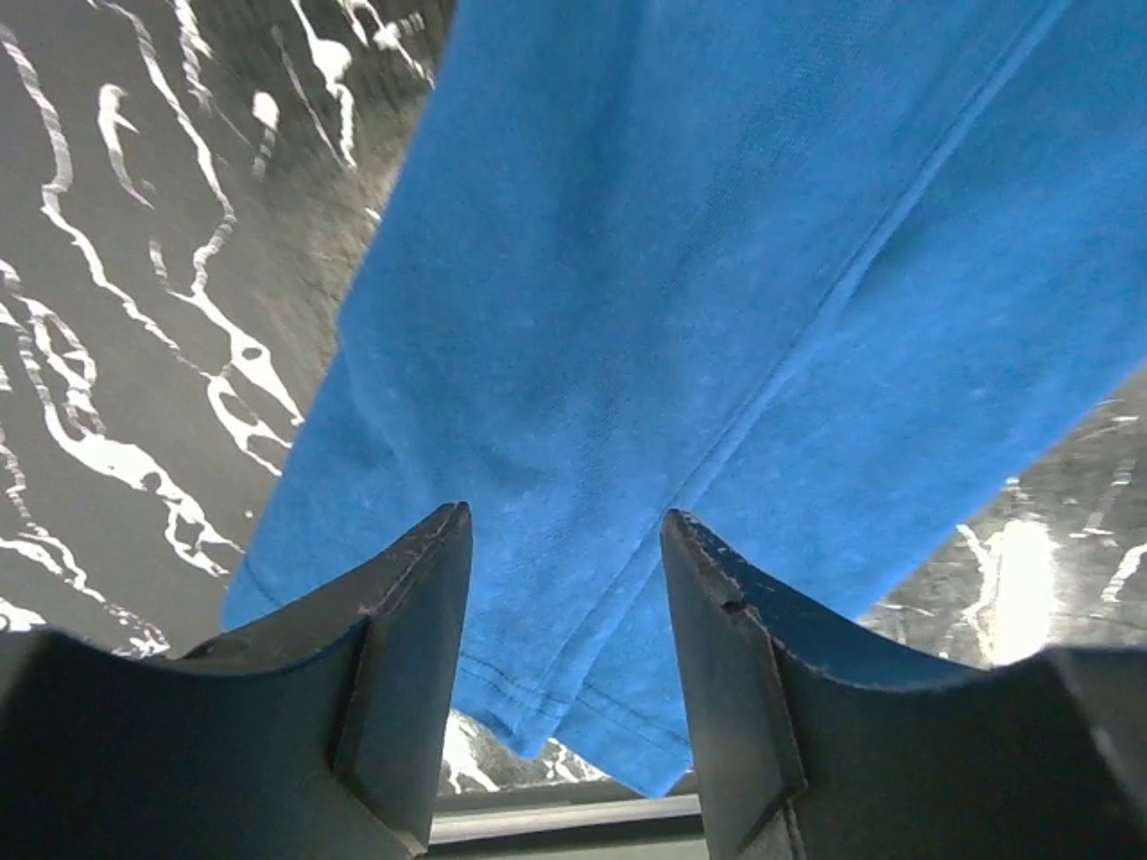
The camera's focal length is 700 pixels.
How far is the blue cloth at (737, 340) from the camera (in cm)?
18.8
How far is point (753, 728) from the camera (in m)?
0.078
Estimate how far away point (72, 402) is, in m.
0.209
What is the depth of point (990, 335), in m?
0.178
